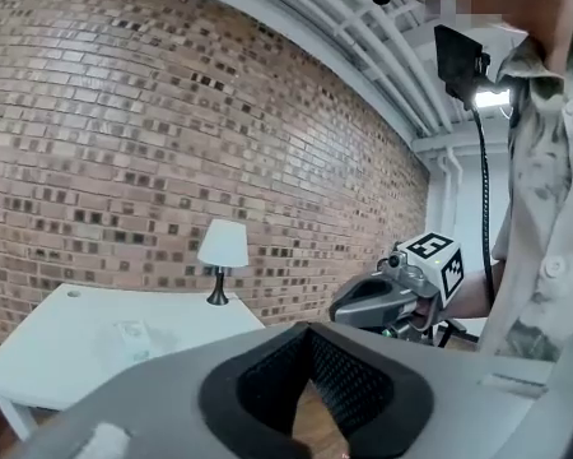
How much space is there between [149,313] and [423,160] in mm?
3137

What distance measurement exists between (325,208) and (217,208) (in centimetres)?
70.9

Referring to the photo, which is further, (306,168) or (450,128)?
(450,128)

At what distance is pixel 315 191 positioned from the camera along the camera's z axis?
1215 mm

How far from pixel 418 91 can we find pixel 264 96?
1.427 m

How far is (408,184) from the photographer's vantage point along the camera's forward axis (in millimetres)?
2018

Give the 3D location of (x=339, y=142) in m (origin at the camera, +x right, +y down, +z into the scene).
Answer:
(0.379, -0.644, 1.305)

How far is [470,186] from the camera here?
1843 millimetres

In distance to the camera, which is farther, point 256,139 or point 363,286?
point 256,139

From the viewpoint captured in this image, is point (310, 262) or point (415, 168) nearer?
point (310, 262)

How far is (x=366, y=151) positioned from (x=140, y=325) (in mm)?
1771

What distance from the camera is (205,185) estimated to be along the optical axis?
854 mm

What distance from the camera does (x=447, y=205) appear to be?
2.048 metres

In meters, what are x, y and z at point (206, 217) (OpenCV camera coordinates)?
(-0.372, -0.057, 0.871)

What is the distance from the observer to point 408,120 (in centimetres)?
192.5

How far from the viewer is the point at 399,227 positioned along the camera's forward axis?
194.6cm

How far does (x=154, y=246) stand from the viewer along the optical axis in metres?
0.754

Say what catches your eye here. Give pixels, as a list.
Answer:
- pack (135,338)
